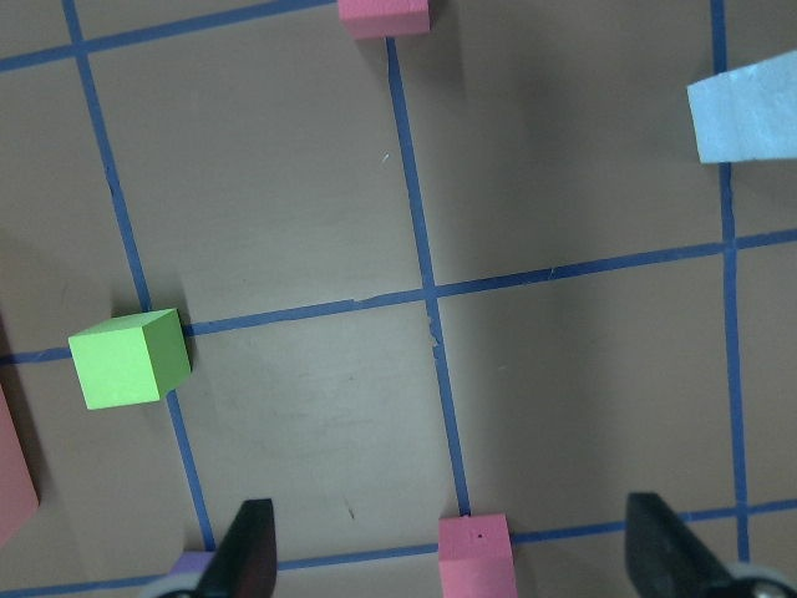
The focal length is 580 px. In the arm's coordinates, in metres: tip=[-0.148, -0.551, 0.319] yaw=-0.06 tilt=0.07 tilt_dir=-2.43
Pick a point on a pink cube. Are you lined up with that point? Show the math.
Pink cube: at (477, 569)
Spot straight below the gripper: (439, 307)
Offset right in the image ≈ 0.030 m
Offset up in the image ≈ -0.210 m
Image right, in the arm's axes = (cos(yaw), sin(yaw)) = (cos(-0.06), sin(-0.06)) = (0.998, -0.060)
Image up, in the arm's axes = (-sin(yaw), cos(yaw)) = (0.060, 0.998)
Move = offset right * image right + offset up * image up = 0.030 * (0.998, -0.060) + (-0.210) * (0.060, 0.998) = (0.017, -0.211) m
Goal = tip + move = (-0.148, -0.551) + (0.017, -0.211) = (-0.131, -0.762) m
Distance to move = sqrt(0.017^2 + (-0.211)^2) = 0.212 m
Lined up (within 0.02 m)? 0.212 >= 0.02, so no
